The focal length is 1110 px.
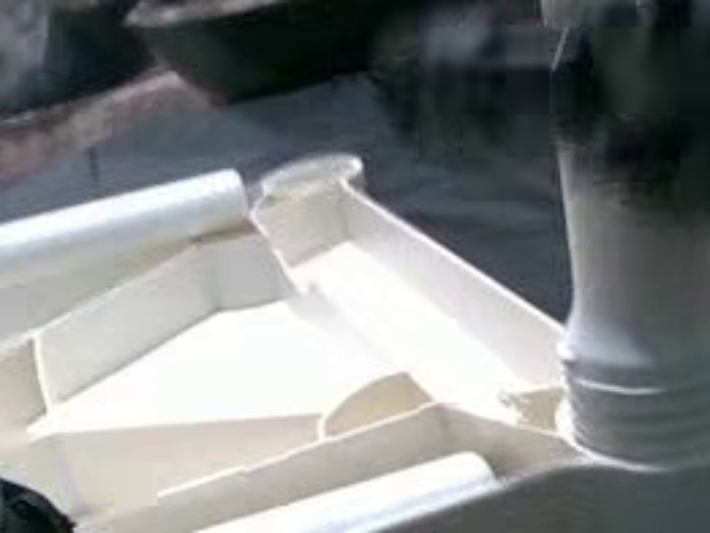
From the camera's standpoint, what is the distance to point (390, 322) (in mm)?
423

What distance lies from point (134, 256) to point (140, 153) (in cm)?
38.3

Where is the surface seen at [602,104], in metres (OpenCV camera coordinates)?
(0.045, -0.029, 0.208)

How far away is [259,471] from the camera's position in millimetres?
269

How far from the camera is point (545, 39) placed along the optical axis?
22.1cm

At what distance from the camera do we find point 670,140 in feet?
0.66

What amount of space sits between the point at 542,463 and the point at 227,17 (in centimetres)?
71.1

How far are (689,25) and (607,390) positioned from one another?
0.281 ft

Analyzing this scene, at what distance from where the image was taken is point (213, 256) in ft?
1.55

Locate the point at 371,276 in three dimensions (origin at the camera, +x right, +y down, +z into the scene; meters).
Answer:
(0.007, 0.005, 0.465)

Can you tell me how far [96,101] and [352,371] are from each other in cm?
86.5

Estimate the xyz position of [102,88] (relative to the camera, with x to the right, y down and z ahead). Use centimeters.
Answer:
(-27.2, -18.8, 121.7)

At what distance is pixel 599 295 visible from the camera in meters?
0.24

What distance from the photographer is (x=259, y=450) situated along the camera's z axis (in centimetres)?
30.5

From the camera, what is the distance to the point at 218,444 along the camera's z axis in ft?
1.01

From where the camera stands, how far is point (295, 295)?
1.513ft
